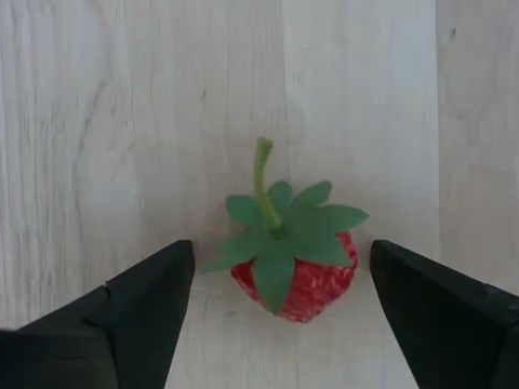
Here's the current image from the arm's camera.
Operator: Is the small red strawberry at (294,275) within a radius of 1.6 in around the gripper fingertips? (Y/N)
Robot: Y
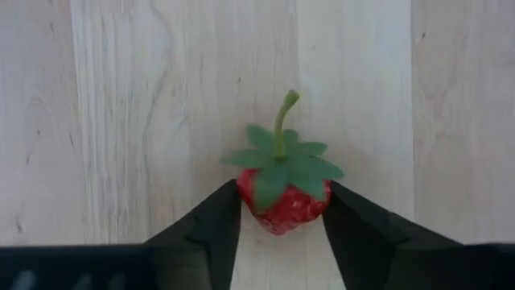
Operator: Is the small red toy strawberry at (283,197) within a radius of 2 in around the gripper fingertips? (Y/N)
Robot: Y
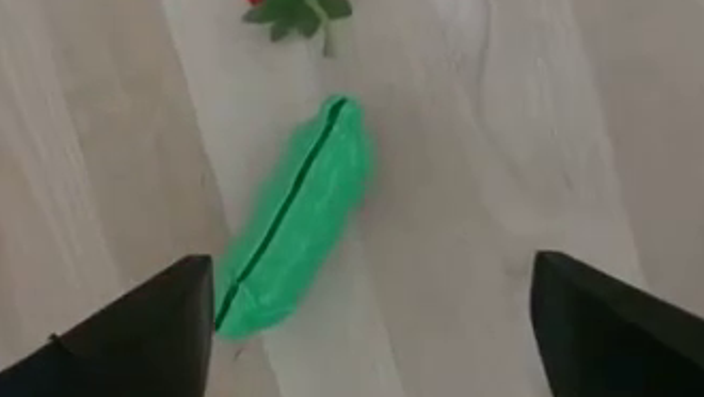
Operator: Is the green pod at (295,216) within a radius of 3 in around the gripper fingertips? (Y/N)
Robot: N
